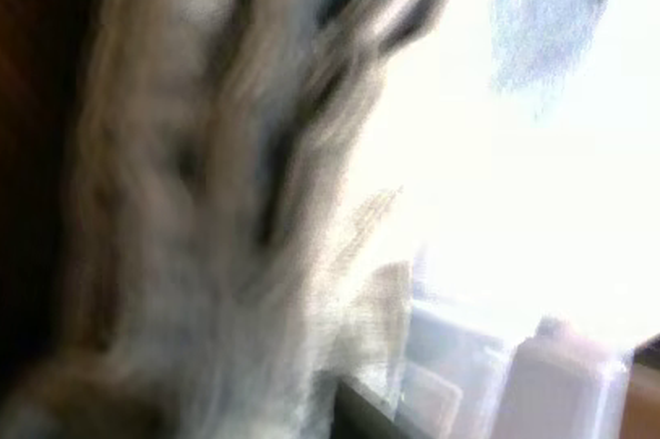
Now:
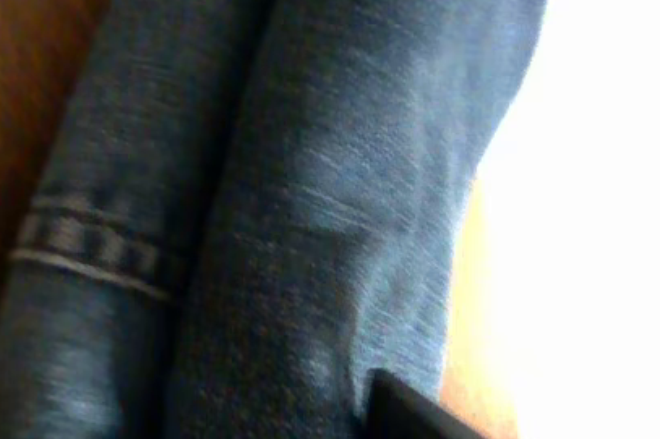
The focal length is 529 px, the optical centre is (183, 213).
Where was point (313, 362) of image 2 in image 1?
out of view
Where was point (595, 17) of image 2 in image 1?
out of view
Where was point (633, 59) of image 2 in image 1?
out of view
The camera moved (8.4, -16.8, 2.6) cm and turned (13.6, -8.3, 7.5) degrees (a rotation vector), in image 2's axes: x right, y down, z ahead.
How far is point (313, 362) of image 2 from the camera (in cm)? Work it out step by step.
Match in image 1: out of view, so can't triangulate
Estimated depth: about 7.8 cm
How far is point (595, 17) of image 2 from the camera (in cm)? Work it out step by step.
Match in image 1: out of view, so can't triangulate
Estimated depth: about 29.7 cm
